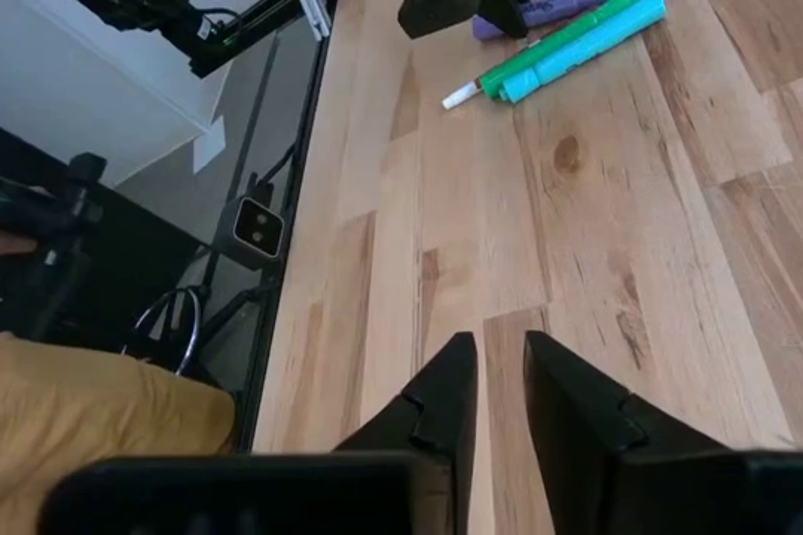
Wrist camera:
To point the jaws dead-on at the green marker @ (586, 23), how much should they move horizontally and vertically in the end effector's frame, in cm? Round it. Right: 8 centimetres and up: 10 centimetres.
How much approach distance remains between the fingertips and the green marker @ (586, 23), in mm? 282 millimetres.
